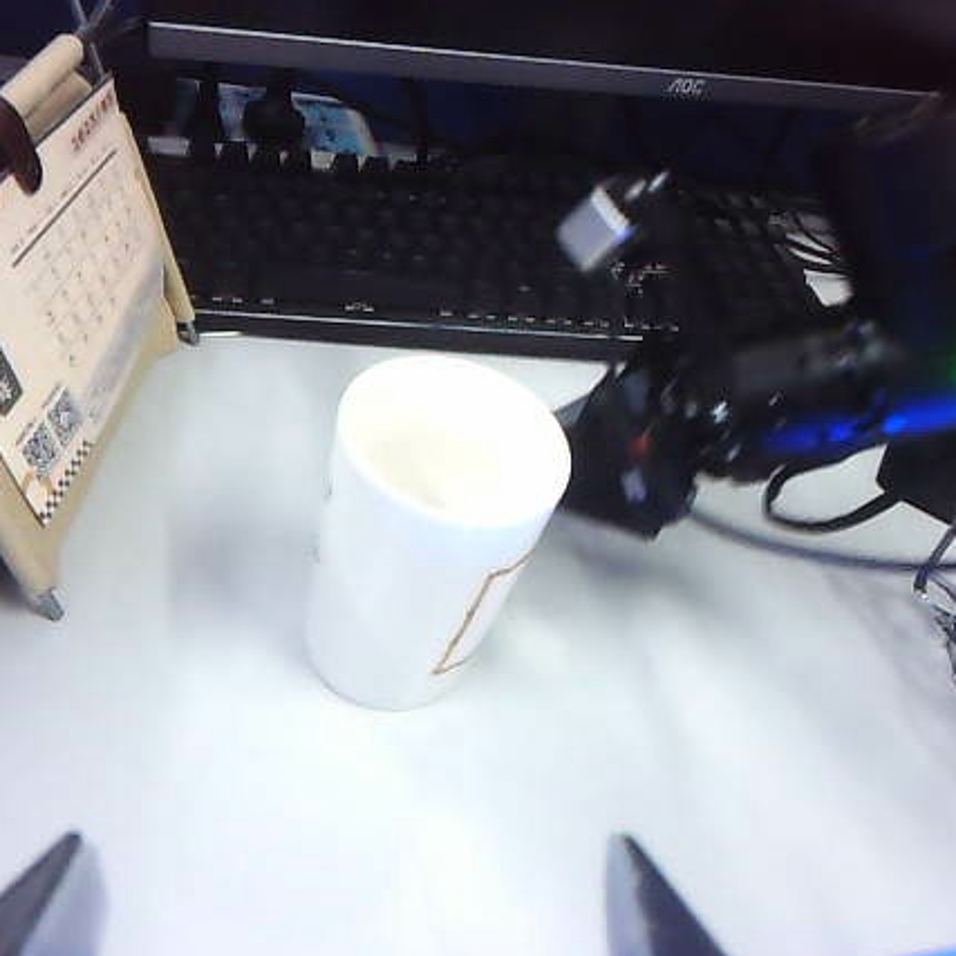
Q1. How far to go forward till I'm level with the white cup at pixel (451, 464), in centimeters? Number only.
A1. 25.1

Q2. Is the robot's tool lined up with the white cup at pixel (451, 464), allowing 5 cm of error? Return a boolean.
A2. false

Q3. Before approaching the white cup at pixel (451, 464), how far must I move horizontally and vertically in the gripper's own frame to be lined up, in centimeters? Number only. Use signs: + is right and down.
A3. [0.8, 10.4]

